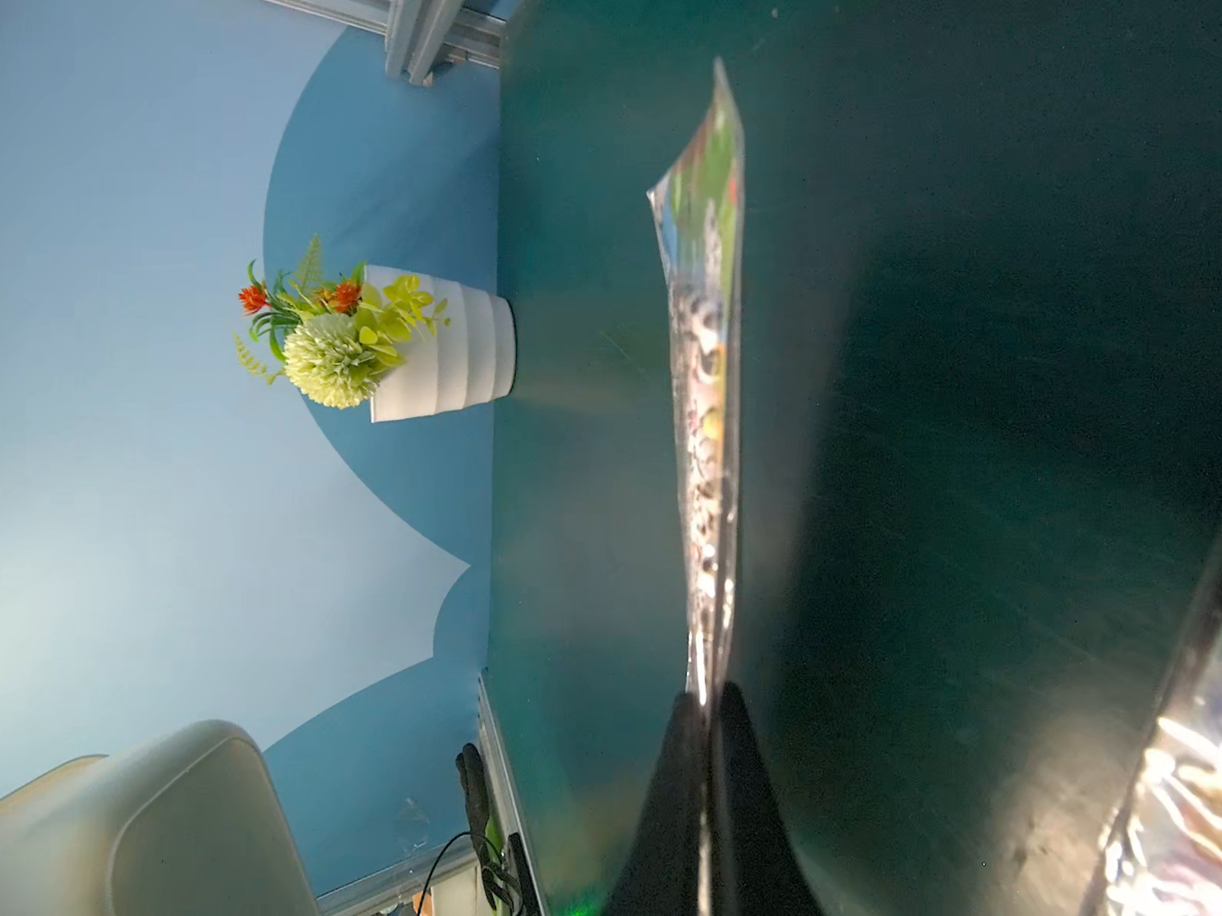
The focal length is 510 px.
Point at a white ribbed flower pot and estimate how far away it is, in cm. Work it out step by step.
Position in the image: (454, 373)
Endpoints: (434, 413), (475, 289)
Apparent span = √((475 − 434)² + (413 − 289)²) = 131 px
Actual span ≈ 10.6 cm
Depth = focal length × actual span / apparent span = 510 × 10.6 / 131 = 41.3 cm
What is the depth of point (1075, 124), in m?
0.100
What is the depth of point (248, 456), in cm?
51.9
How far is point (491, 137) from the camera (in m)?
0.516
